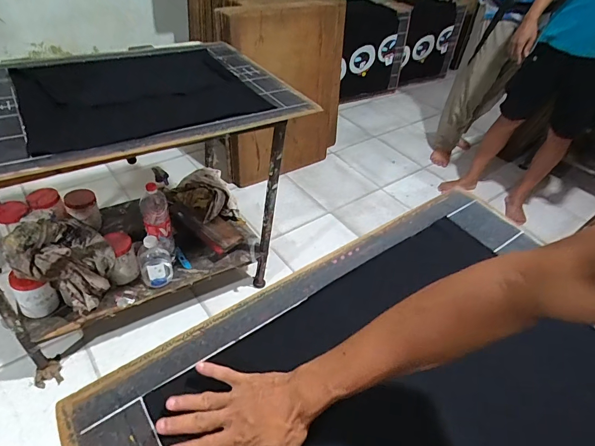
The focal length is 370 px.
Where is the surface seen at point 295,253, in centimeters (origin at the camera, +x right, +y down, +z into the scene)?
(-1.4, 14.1, 165.5)

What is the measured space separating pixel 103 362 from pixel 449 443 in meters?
1.070

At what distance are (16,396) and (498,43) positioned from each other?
2.475m

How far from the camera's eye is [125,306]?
1.103 metres

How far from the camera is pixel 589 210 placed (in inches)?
85.60

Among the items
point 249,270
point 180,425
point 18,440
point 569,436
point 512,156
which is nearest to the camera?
point 180,425

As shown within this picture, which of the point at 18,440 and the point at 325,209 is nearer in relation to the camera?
the point at 18,440

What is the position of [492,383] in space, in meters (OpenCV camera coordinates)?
(0.294, 0.243, 0.579)

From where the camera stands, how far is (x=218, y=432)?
0.396 meters

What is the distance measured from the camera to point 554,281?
0.303m

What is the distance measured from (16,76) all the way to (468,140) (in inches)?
94.90

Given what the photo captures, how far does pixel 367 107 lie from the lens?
2808 mm

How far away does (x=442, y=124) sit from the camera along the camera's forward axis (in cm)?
229.4

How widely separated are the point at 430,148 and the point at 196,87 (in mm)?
1848

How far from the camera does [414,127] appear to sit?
265.3 cm

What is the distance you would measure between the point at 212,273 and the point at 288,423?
91.6cm

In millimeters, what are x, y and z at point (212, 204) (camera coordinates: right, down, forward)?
(-332, -71, 1391)

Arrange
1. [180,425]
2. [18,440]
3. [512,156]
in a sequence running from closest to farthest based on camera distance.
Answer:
[180,425], [18,440], [512,156]

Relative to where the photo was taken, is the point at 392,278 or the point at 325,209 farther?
the point at 325,209

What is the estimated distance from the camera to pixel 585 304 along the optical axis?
29.0 centimetres

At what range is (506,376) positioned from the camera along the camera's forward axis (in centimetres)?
58.0

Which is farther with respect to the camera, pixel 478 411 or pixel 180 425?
pixel 478 411

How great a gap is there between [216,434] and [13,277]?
0.910 m
